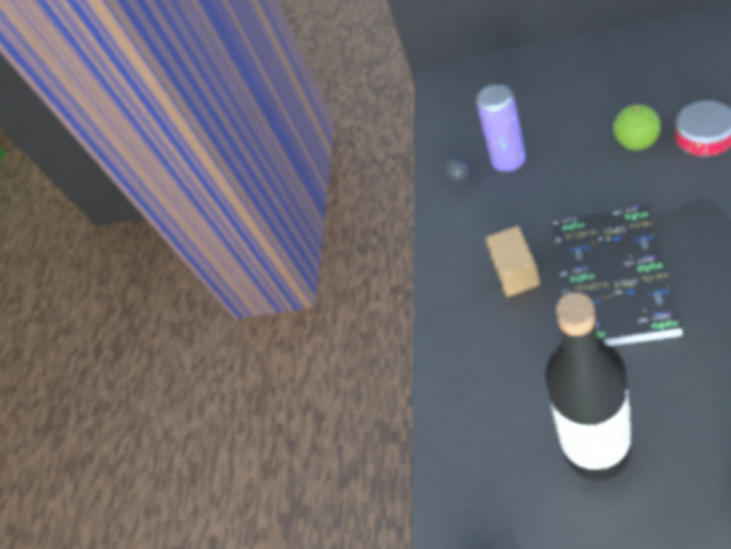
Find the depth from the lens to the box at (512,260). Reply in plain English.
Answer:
I'd say 36.5 inches.
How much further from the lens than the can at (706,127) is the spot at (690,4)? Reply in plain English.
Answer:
Something like 7.2 inches.
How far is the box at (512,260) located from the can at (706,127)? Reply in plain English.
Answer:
They're about 14.0 inches apart.
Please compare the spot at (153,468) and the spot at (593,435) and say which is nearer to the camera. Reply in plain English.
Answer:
The nearer one is the spot at (593,435).
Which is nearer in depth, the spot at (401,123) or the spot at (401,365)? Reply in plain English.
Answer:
the spot at (401,365)
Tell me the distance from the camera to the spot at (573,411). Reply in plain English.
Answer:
It's about 25.5 inches away.
